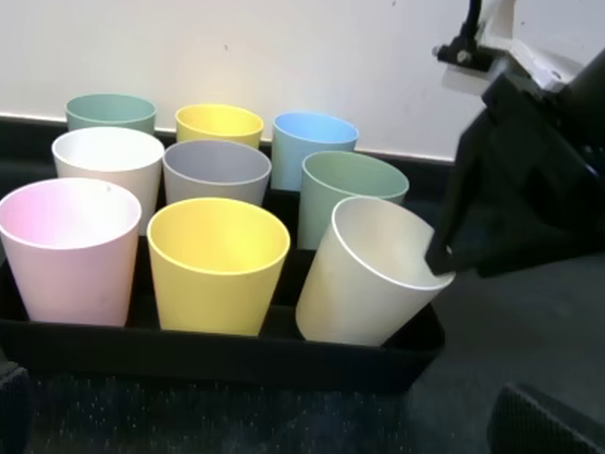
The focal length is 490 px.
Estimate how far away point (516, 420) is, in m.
0.08
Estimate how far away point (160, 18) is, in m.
0.42
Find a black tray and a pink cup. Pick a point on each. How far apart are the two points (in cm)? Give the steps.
Black tray: pixel (274, 359), depth ≈ 26.2 cm
Pink cup: pixel (64, 218), depth ≈ 28.3 cm
Offset across the image ≈ 14.3 cm
Depth offset = 28.3 − 26.2 = 2.1 cm
Straight-line distance = √(offset across the image² + depth offset²) = √(14.3² + 2.1²) = 14.5 cm
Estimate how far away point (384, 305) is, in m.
0.25
